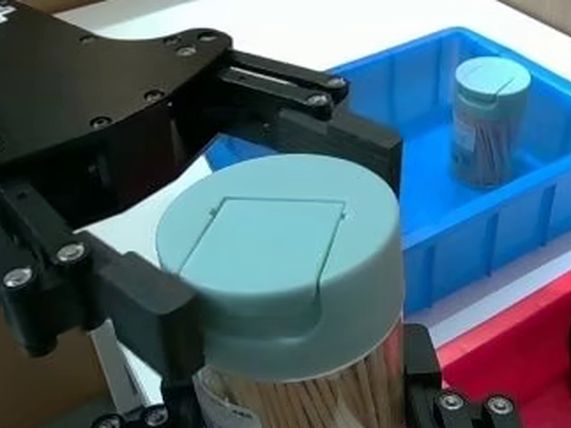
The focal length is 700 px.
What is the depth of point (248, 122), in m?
0.185
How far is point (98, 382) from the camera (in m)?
1.073
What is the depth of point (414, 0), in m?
0.742
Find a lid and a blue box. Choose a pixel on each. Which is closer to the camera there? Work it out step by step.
Lid: at (283, 243), depth ≈ 12.1 cm
Blue box: at (465, 230), depth ≈ 38.8 cm
Depths: 12.1 < 38.8
Answer: lid
